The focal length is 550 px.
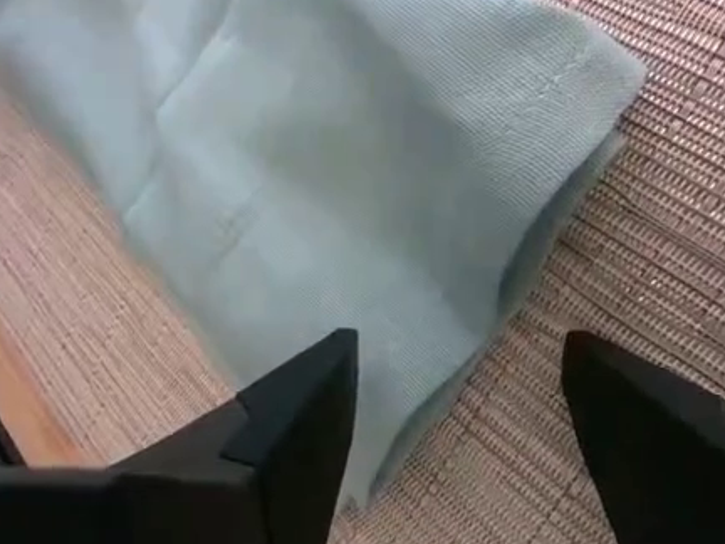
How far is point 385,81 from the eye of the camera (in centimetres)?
12.9

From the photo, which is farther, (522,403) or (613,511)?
(522,403)

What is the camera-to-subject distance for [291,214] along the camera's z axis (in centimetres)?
15.1

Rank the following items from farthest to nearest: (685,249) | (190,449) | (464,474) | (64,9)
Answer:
(64,9), (464,474), (685,249), (190,449)

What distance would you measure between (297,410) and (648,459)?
0.05 meters

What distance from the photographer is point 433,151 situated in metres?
0.12

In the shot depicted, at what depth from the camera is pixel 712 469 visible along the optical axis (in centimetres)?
5.7

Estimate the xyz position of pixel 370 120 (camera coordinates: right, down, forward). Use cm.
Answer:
(0.2, -3.7, 13.3)

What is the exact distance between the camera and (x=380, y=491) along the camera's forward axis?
0.14m

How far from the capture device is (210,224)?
0.17 m

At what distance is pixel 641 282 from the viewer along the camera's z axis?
3.91 inches

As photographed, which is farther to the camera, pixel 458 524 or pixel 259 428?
pixel 458 524

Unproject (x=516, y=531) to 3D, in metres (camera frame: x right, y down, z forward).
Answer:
(0.034, 0.057, 0.116)

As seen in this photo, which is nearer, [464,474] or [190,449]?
[190,449]

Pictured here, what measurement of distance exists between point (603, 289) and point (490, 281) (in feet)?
0.08

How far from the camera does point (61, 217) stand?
22.0 centimetres

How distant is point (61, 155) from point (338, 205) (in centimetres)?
13.5

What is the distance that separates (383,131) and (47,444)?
19.1 cm

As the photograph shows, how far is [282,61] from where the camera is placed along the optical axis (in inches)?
5.94

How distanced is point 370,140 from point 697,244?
3.03 inches

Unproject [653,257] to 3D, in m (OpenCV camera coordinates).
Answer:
(0.056, -0.003, 0.098)

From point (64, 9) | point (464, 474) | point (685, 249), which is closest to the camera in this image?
point (685, 249)

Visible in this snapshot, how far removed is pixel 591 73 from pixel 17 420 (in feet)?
0.83
